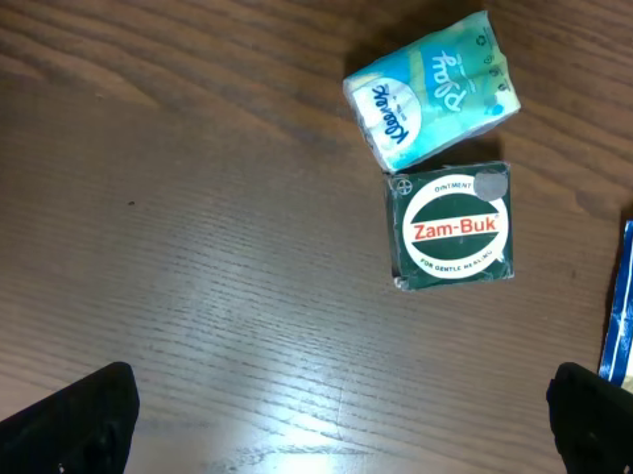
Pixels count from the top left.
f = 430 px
**In the camera view, which side of the teal tissue pack, left or right, faces toward the gripper?**
left

**Of the two sideways gaps around the green Zam-Buk box at pixel 449,212, is the gap to the left border the smaller one?**
no

**If this photo were printed on thin paper and viewed from the front, which side would the teal tissue pack be on, left or right?**
right

**To centre the green Zam-Buk box at pixel 449,212 in a zoomed-in view, which direction should the view window pan, right or left?**
right

